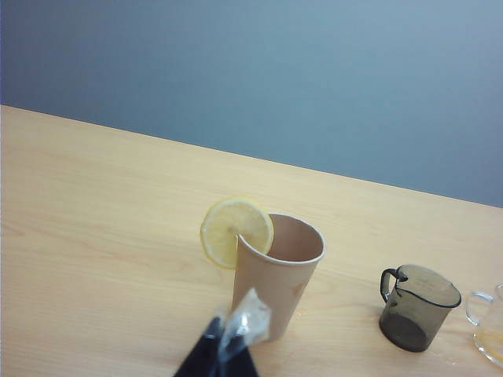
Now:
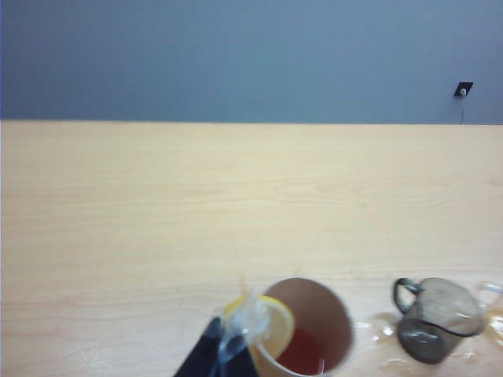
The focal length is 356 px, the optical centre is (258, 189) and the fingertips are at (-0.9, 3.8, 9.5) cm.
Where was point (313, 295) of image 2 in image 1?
[298, 231]
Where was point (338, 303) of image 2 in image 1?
[315, 231]
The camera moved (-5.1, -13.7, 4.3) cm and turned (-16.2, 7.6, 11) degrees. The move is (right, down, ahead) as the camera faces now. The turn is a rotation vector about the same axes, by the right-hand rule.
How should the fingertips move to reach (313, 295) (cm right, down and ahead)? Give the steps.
Match in image 1: (298, 231)
Lens distortion: small
Corrected for the turn = (298, 231) rotated by (16.2, -7.6, -11) degrees = (248, 126)
Parallax in y = 126 - 295 = -169 px
Pixels from centre = 126 - 189 = -63 px
Depth = (focal length * move down - pixels from centre * move ahead) / parallax = (356 * (-13.7) - (-63) * 4.3) / (-169) = (-4877.2 - (-270.9)) / (-169) = -4606.3 / (-169) = 27.3 cm
Right of the camera = (x - centre x) * depth / focal length = (313 - 258) * 27.3 / 356 = 4.2 cm
Down from the camera = (y - centre y) * depth / focal length = (295 - 189) * 27.3 / 356 = 8.1 cm
Offset = (right, down, depth) - fingertips = (4.2, 8.1, 27.3) - (-0.9, 3.8, 9.5) = (5.1, 4.3, 17.8) cm
Between the fingers? no
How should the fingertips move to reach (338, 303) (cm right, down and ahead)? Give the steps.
Match in image 1: (315, 231)
Lens distortion: small
Corrected for the turn = (315, 231) rotated by (16.2, -7.6, -11) degrees = (265, 123)
Parallax in y = 123 - 303 = -180 px
Pixels from centre = 123 - 189 = -66 px
Depth = (focal length * move down - pixels from centre * move ahead) / parallax = (356 * (-13.7) - (-66) * 4.3) / (-180) = (-4877.2 - (-283.8)) / (-180) = -4593.4 / (-180) = 25.5 cm
Right of the camera = (x - centre x) * depth / focal length = (338 - 258) * 25.5 / 356 = 5.7 cm
Down from the camera = (y - centre y) * depth / focal length = (303 - 189) * 25.5 / 356 = 8.2 cm
Offset = (right, down, depth) - fingertips = (5.7, 8.2, 25.5) - (-0.9, 3.8, 9.5) = (6.6, 4.4, 16.0) cm
Between the fingers? no
